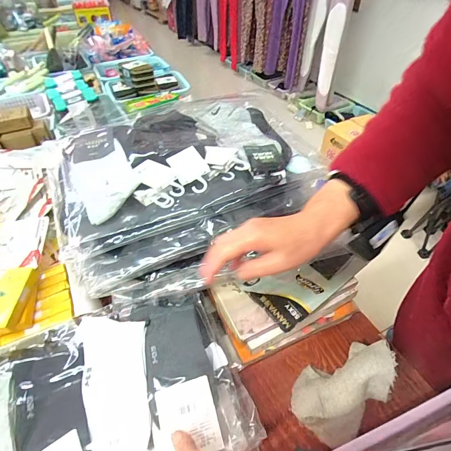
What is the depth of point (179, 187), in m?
0.472
